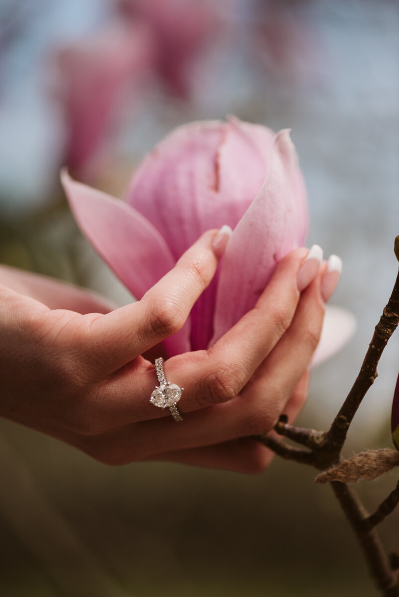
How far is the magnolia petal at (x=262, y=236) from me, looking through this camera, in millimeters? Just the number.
216
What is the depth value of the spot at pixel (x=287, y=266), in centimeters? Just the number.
22.2
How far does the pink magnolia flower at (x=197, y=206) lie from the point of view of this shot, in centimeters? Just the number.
23.5
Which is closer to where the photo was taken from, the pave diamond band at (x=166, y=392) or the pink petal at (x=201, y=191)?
pave diamond band
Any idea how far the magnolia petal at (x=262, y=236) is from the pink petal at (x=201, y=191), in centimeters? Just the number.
2.9
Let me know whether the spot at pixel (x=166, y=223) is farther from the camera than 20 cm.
Yes
